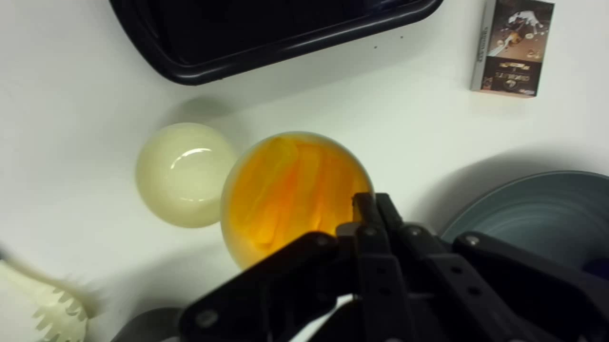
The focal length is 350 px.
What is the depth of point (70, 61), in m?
0.281
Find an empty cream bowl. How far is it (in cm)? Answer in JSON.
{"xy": [188, 176], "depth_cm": 28.5}
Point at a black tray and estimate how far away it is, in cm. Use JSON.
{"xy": [285, 55], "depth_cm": 26.0}
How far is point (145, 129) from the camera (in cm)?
29.4
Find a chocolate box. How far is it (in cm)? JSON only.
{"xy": [516, 50], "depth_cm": 28.8}
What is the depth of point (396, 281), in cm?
9.3
